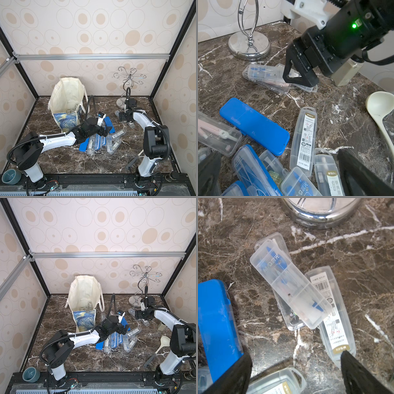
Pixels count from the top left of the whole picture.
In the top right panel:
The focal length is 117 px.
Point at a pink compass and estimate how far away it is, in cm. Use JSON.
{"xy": [210, 127], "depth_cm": 23.3}
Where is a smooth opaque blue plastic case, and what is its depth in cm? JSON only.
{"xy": [254, 126], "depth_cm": 24.3}
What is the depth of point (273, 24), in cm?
55.0
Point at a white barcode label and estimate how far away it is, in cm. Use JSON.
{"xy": [304, 139], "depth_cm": 24.3}
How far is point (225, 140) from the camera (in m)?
0.23
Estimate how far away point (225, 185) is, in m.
0.20
